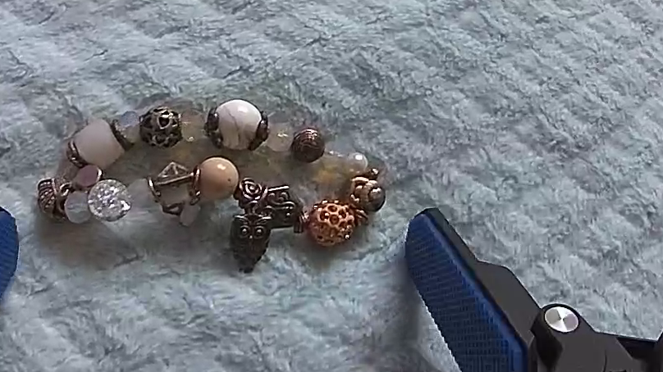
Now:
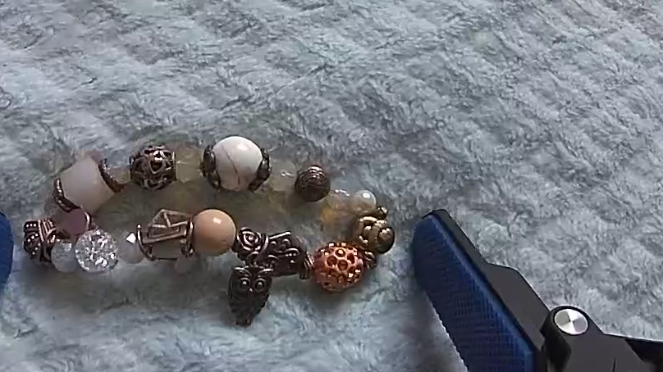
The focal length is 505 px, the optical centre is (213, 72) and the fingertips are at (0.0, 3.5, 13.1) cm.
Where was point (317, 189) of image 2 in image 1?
[312, 149]
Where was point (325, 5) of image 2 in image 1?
out of view
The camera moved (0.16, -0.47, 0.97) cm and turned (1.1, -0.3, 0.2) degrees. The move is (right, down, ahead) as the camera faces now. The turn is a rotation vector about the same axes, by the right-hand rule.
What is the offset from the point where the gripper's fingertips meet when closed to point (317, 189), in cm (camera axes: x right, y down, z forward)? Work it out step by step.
Match in image 1: (312, 149)
Lens distortion: small
With the camera's turn undone = (312, 149) rotated by (-1.1, 0.3, -0.2) degrees = (315, 159)
Parallax in y = 159 − 189 = -30 px
Pixels from centre = 159 − 72 = 87 px
Depth = (focal length × move down − pixels from centre × move ahead) ÷ parallax = (505 × (-0.47) − 87 × 0.97) ÷ (-30) = (-237.35 − 84.39) ÷ (-30) = -321.74 ÷ (-30) = 10.7 cm
Right of the camera ≈ 2.3 cm
Down from the camera ≈ 2.6 cm
Offset = (right, down, depth) − fingertips = (2.3, 2.6, 10.7) − (0.0, 3.5, 13.1) = (2.3, -0.9, -2.4) cm
Between the fingers? maybe
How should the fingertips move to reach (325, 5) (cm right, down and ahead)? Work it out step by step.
Match in image 1: out of view, so can't triangulate
Depth ≈ 13.6 cm
Right of the camera = (x − centre x) × depth ÷ focal length = (325 − 213) × 13.6 ÷ 505 = 3.0 cm
Down from the camera = (y − centre y) × depth ÷ focal length = (5 − 72) × 13.6 ÷ 505 = -1.8 cm
Offset = (right, down, depth) − fingertips = (3.0, -1.8, 13.6) − (0.0, 3.5, 13.1) = (3.0, -5.3, 0.5) cm
Between the fingers? no
